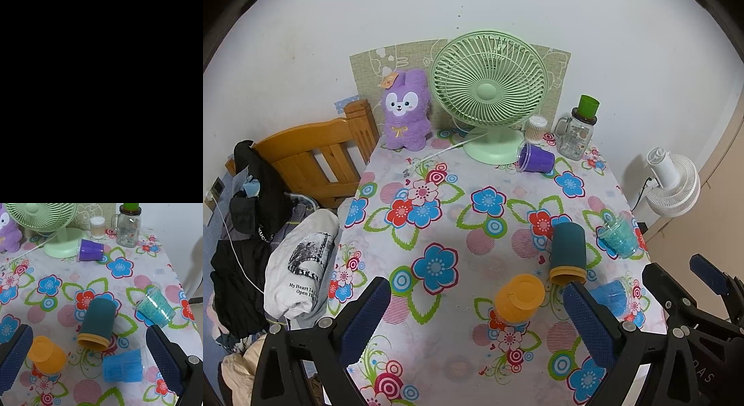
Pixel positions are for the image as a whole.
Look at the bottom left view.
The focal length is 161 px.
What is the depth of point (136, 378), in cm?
23.8
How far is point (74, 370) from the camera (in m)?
0.304
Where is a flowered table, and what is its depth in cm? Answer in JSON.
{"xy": [49, 303], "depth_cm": 42.0}
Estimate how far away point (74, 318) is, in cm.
38.8
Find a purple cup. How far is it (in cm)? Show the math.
Position in the image: (90, 250)
Edge pixels: (79, 249), (103, 253)
Apparent size = sqrt((103 - 79)^2 + (253 - 249)^2) = 24 px
Physical size: about 7.2 cm
Distance from the camera = focal length * physical size / apparent size = 161 * 7.2 / 24 = 48.3 cm
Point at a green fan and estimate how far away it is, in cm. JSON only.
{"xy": [41, 204], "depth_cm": 34.7}
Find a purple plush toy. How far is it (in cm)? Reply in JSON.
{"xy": [3, 226], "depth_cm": 51.6}
